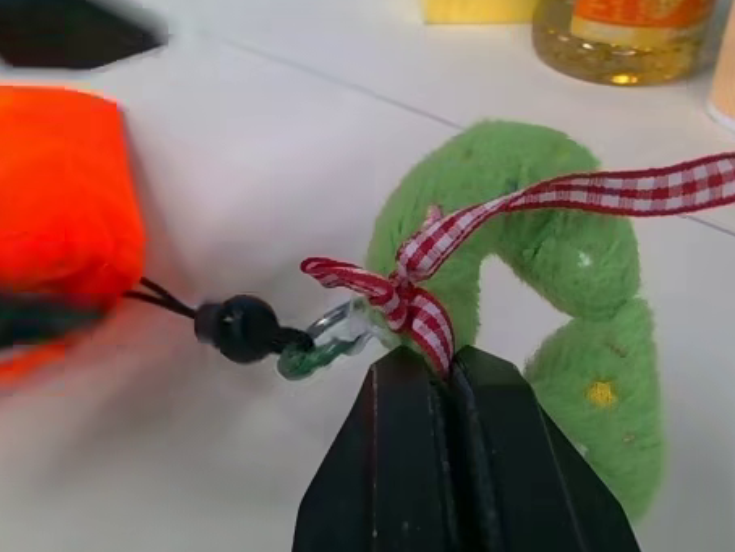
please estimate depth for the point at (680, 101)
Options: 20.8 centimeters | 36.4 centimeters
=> 36.4 centimeters
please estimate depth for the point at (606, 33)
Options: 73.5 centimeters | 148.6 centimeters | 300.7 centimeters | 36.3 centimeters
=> 36.3 centimeters
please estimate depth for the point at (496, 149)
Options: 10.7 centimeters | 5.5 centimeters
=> 10.7 centimeters
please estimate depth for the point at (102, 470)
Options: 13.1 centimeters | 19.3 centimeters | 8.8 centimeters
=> 19.3 centimeters
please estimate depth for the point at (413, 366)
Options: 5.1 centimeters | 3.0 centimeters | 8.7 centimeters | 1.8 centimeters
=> 8.7 centimeters
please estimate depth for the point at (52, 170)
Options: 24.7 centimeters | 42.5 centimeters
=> 24.7 centimeters
